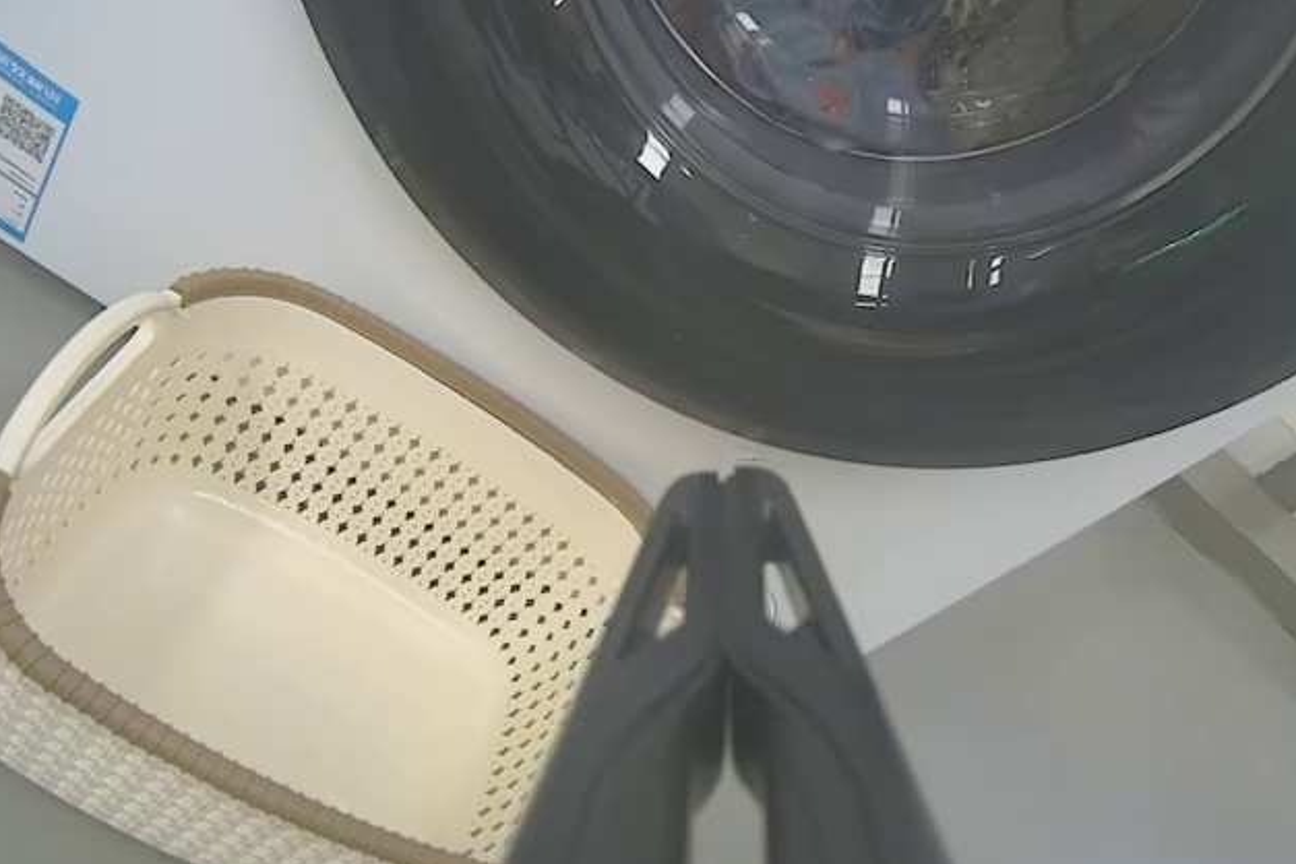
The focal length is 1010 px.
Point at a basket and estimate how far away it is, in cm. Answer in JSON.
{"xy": [298, 548], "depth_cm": 54.6}
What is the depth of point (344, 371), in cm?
50.4
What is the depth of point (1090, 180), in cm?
43.0
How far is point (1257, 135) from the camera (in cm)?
38.1
